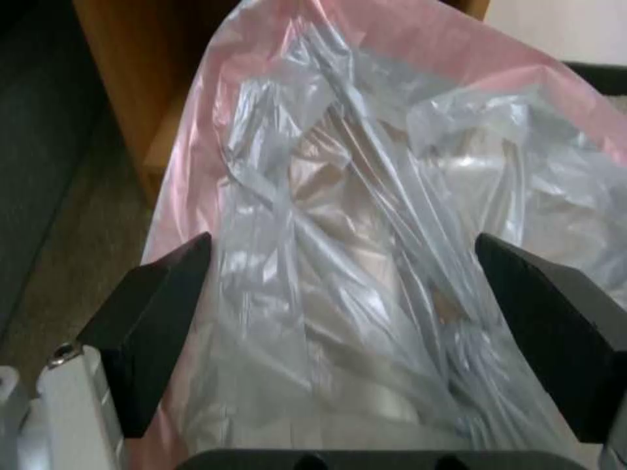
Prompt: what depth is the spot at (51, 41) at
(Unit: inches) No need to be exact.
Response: 17 inches

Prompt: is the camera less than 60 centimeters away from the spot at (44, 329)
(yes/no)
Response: Yes

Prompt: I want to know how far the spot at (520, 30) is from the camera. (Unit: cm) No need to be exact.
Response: 62 centimeters

